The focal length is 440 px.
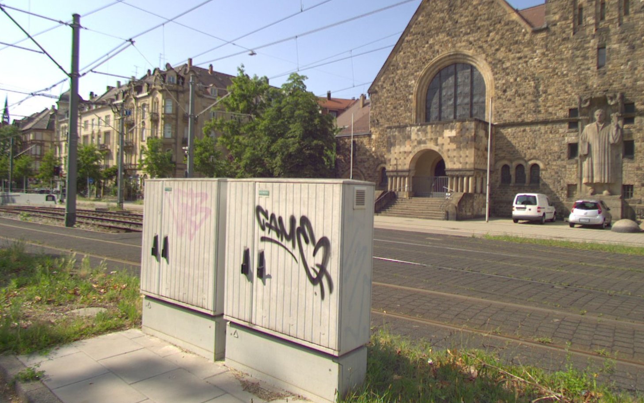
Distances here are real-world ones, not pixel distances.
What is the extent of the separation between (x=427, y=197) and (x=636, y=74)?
1513 centimetres

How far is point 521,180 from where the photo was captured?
32.0 meters

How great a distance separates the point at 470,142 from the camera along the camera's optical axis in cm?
3039

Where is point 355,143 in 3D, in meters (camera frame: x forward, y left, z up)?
(41.98, -3.20, 5.43)

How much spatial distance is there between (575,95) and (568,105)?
0.75 m

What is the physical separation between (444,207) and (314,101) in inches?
601

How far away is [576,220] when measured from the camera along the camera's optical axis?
2429 cm

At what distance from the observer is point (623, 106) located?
2754 cm

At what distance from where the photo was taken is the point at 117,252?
374 inches

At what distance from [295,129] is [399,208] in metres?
12.3

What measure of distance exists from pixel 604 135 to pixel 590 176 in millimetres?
2650

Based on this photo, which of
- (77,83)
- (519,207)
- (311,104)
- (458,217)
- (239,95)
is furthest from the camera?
(239,95)

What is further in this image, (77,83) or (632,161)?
(632,161)

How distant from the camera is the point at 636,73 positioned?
26888 mm

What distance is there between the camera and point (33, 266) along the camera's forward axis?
295 inches

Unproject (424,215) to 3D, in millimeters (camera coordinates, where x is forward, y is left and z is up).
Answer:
(30387, -7033, -924)

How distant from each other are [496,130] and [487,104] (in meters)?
2.28

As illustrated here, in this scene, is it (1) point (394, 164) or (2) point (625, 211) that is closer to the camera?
(2) point (625, 211)

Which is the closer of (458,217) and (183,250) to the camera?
(183,250)

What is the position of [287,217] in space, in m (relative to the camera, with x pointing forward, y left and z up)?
(3.00, 0.23, -0.10)

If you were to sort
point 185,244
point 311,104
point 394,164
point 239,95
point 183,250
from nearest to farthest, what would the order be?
point 183,250
point 185,244
point 394,164
point 311,104
point 239,95

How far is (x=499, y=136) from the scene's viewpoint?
107 ft

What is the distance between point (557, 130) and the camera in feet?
98.4
